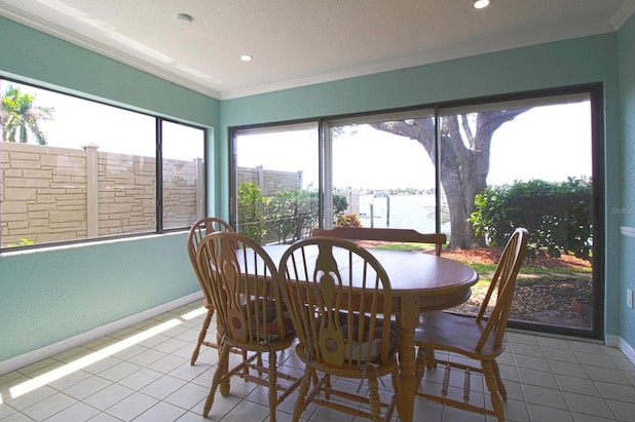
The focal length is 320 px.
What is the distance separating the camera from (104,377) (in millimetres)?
2160

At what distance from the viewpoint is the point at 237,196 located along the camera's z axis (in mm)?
4120

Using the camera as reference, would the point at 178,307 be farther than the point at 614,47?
Yes

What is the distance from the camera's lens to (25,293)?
235 centimetres

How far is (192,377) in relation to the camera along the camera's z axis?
2.14 m

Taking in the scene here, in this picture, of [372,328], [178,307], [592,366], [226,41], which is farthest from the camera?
[178,307]

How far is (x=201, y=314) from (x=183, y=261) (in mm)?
683

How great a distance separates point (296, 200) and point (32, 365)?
264cm

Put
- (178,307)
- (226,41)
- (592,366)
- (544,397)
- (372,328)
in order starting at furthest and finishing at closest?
(178,307), (226,41), (592,366), (544,397), (372,328)

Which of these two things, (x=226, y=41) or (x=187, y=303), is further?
(x=187, y=303)

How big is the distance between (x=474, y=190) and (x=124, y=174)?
3329mm

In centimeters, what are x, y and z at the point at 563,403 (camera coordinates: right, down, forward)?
(140, 109, 183)

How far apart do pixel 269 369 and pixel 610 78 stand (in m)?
3.21

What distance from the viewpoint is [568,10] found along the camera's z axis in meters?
2.27

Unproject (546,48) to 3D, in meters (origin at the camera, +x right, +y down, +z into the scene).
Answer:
(1.88, -1.33, 2.62)

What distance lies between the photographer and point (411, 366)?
4.84 ft

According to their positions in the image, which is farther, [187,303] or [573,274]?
[187,303]

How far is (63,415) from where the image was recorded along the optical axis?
70.4 inches

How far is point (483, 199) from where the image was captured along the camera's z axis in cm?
292

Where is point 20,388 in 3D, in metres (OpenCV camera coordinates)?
(-1.88, 1.12, 2.05)

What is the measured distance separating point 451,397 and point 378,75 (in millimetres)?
2811

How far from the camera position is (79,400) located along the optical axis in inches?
75.3

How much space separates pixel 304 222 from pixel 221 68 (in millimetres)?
1843
